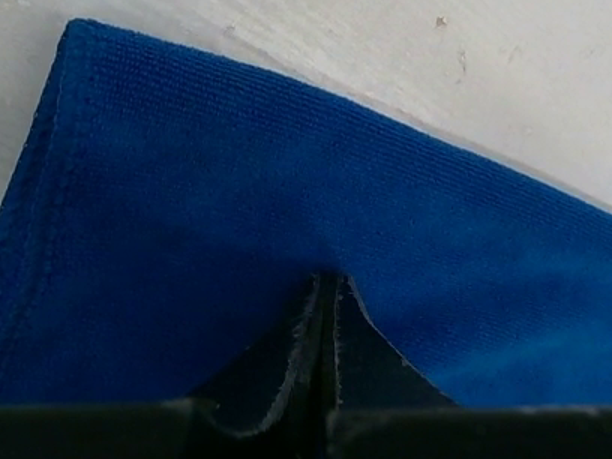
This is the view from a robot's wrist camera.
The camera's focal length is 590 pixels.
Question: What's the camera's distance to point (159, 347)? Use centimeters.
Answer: approximately 14.7 centimeters

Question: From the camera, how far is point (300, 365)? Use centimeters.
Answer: approximately 9.0 centimeters

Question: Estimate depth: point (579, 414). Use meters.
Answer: approximately 0.033 meters

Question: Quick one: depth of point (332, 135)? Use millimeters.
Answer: approximately 140 millimeters

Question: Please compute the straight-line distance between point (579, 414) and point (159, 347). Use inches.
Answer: approximately 5.0 inches

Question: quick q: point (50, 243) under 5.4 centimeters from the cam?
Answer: no

